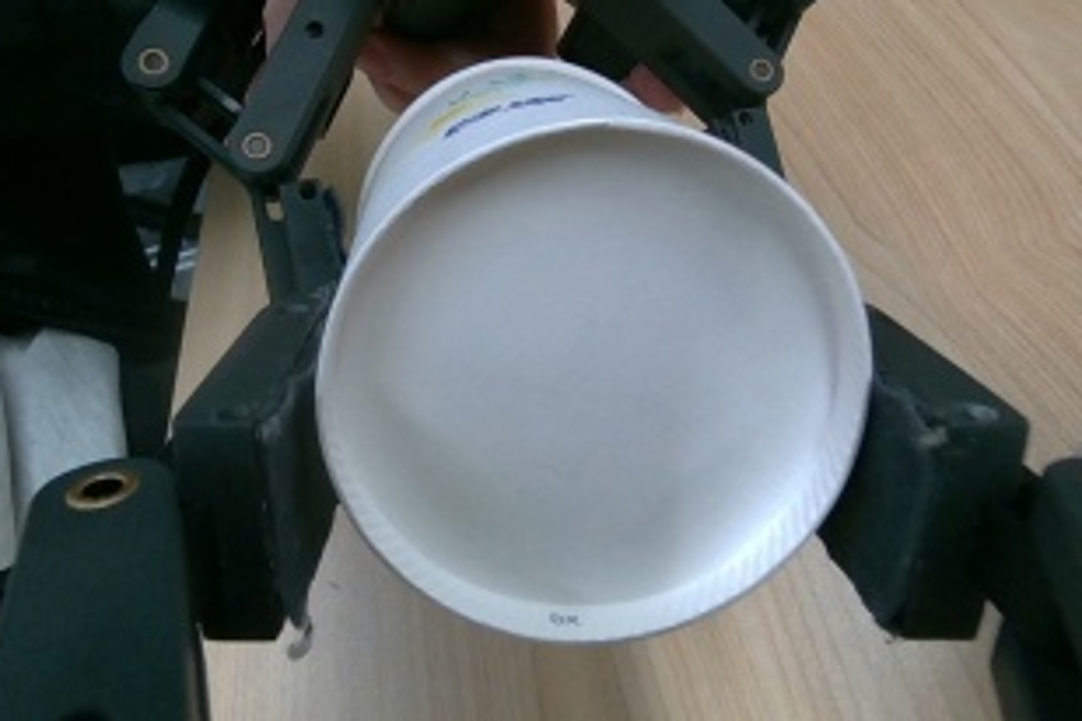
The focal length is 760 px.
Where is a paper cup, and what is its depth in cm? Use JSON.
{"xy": [597, 379], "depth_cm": 7.5}
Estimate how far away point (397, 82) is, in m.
0.186
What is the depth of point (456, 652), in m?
0.198
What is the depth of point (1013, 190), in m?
0.250
